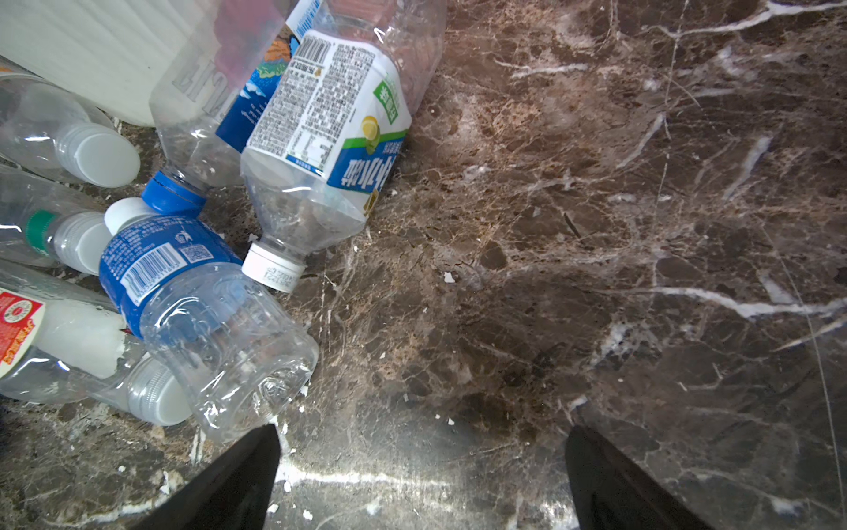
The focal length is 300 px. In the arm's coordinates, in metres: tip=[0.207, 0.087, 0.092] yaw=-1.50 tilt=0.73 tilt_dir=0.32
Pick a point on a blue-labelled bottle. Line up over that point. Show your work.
Blue-labelled bottle: at (239, 356)
Going straight down, the gripper lands at: (447, 401)
Offset right in the image ~ -0.095 m
Offset up in the image ~ 0.025 m
Image right, in the arm's axes = (cos(yaw), sin(yaw)) = (cos(-1.50), sin(-1.50)) = (0.071, -0.997)
Image up, in the arm's axes = (-sin(yaw), cos(yaw)) = (0.997, 0.071)
Move = offset right * image right + offset up * image up = -0.095 * (0.071, -0.997) + 0.025 * (0.997, 0.071) = (0.018, 0.096) m
New position = tip + move = (0.207, 0.087) + (0.018, 0.096) = (0.225, 0.183) m
Distance to move = sqrt(0.018**2 + 0.096**2) = 0.098 m
Lined up before the move (within 0.02 m)? 0.098 >= 0.02, so no
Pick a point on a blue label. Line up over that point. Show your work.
Blue label: at (166, 245)
Going straight down, the gripper lands at: (447, 401)
Offset right in the image ~ -0.146 m
Offset up in the image ~ 0.080 m
Image right, in the arm's axes = (cos(yaw), sin(yaw)) = (cos(-1.50), sin(-1.50)) = (0.071, -0.997)
Image up, in the arm's axes = (-sin(yaw), cos(yaw)) = (0.997, 0.071)
Move = offset right * image right + offset up * image up = -0.146 * (0.071, -0.997) + 0.080 * (0.997, 0.071) = (0.069, 0.151) m
New position = tip + move = (0.207, 0.087) + (0.069, 0.151) = (0.276, 0.238) m
Distance to move = sqrt(0.069**2 + 0.151**2) = 0.166 m
Lined up before the move (within 0.02 m)? 0.166 >= 0.02, so no
